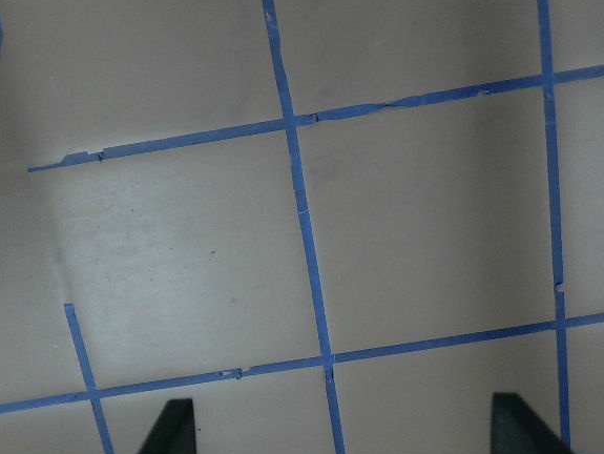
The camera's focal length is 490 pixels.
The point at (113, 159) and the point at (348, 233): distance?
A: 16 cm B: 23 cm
B
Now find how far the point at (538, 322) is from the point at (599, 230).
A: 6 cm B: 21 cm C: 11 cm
C
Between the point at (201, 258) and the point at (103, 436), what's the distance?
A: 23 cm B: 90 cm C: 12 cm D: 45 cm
A
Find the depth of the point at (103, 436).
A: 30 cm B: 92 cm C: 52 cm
C
